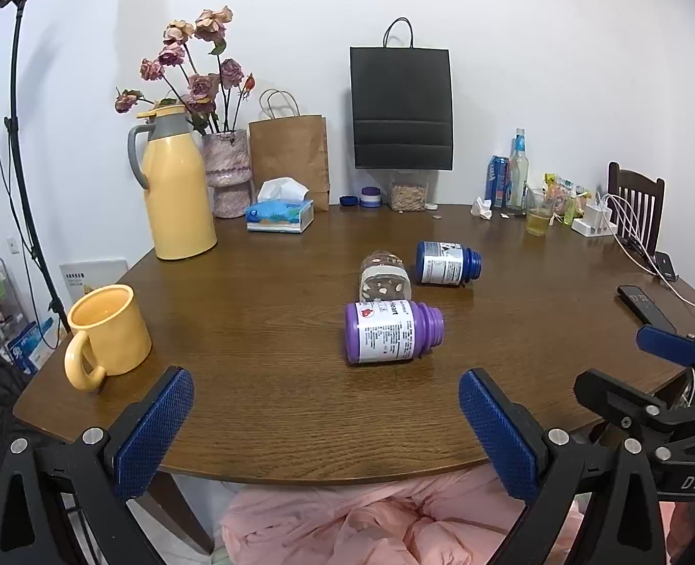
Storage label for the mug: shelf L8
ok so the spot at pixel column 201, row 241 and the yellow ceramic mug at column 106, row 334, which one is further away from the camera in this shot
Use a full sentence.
Between the spot at pixel column 201, row 241 and the yellow ceramic mug at column 106, row 334, the more distant from the lens is the spot at pixel column 201, row 241.

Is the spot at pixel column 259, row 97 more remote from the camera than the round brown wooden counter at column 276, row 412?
Yes.

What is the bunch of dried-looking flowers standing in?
The flowers are standing in a marbled, stone-like vase.

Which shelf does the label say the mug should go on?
The label says the mug should go on shelf L8.

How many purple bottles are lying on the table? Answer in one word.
One

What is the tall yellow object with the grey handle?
It is a yellow jug with a grey handle, like a thermal carafe.

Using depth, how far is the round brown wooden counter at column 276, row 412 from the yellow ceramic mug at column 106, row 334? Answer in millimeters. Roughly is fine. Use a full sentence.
The Euclidean distance from the round brown wooden counter at column 276, row 412 to the yellow ceramic mug at column 106, row 334 measures 205 mm.

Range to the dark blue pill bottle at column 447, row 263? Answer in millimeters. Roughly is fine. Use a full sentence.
The scene depth at the dark blue pill bottle at column 447, row 263 is 442 mm.

